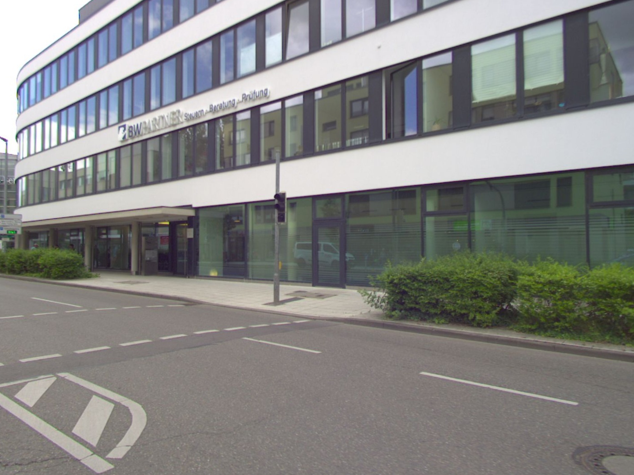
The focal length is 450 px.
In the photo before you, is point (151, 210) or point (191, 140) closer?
point (151, 210)

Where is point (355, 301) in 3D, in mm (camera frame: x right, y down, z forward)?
(990, 1683, 12412)

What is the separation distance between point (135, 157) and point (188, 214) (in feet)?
25.9

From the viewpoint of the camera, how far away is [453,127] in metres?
13.3

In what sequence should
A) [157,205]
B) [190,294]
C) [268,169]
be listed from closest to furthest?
[190,294]
[268,169]
[157,205]

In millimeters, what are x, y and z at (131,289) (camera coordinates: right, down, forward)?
(-6494, 1792, 15168)

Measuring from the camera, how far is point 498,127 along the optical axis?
12478mm

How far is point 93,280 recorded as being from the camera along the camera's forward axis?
1939 centimetres

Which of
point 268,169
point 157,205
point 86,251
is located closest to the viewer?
point 268,169

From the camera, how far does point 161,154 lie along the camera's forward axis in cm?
2640

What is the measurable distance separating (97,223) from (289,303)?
1791cm

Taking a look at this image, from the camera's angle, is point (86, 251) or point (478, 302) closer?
point (478, 302)

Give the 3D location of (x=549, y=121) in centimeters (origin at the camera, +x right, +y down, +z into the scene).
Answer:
(568, -279, 1183)

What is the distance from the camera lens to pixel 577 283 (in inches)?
322

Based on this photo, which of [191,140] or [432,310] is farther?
[191,140]

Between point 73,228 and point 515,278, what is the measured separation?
30201 mm

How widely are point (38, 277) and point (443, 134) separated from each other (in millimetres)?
19204

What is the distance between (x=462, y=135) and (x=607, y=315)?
234 inches

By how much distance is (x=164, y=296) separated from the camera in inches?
543

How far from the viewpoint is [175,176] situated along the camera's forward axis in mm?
20857

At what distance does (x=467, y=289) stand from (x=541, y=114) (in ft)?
18.3

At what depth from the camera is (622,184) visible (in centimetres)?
1120

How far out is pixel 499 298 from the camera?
370 inches
